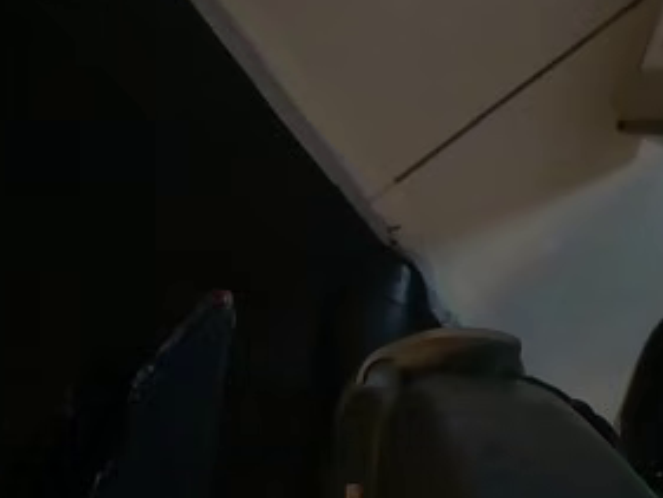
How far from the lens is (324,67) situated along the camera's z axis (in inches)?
24.73

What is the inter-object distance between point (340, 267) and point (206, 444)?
531mm

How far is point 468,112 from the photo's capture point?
2.099 ft

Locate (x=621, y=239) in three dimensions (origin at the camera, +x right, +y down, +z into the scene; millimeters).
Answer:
(200, -6, 634)

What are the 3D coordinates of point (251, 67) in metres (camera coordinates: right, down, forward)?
(-0.051, -0.118, 0.625)

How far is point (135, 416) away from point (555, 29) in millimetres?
600

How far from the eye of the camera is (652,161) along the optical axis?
0.628 m

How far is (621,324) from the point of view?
0.630 meters

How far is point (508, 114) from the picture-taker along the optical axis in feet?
2.101

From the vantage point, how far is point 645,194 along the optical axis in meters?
0.628

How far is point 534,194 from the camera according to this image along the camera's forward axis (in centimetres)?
64.1

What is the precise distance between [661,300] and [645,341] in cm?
3.0

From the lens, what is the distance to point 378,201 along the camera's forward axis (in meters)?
0.640

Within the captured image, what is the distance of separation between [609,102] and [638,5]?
0.231 ft

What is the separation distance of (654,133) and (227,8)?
0.282 meters

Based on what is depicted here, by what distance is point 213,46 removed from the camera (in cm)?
62.1

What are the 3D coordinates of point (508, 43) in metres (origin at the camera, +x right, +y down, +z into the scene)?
(0.121, -0.141, 0.636)
